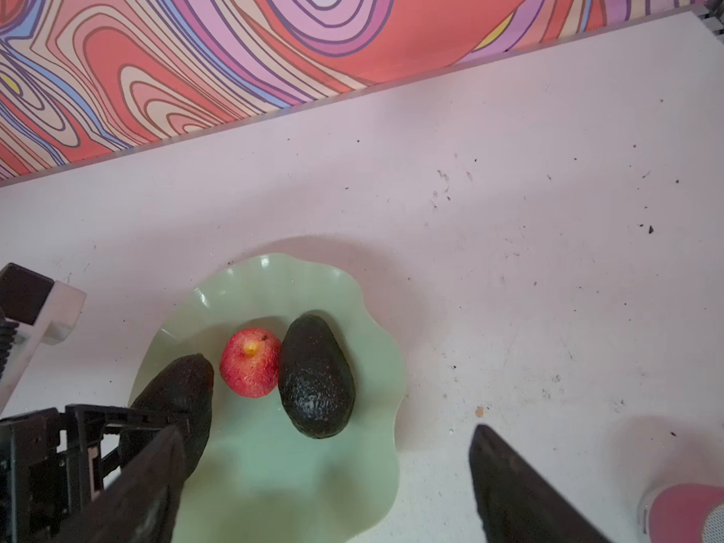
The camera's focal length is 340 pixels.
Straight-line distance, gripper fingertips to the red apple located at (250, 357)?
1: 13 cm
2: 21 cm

2

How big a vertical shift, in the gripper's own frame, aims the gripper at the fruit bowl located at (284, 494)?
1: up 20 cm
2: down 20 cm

2

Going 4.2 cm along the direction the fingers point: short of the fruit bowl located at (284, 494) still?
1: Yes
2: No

1

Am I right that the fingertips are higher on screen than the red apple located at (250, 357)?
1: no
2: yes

1

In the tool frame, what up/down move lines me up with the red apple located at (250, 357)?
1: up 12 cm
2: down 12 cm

2

